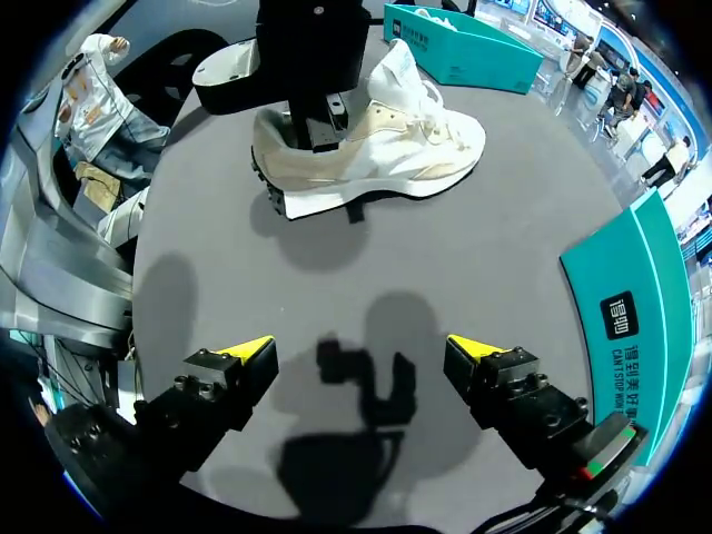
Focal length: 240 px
[request] How far from the camera would you say point <497, 81> is in inches?
[reply] 14.8 inches
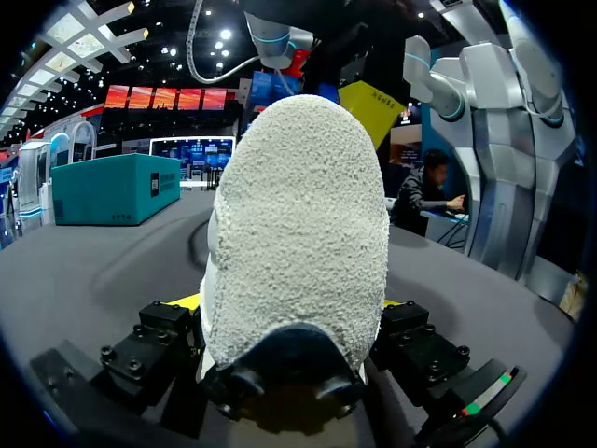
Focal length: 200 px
[request] How far from the camera would you say point <143, 175> is in inches?
[reply] 12.0 inches
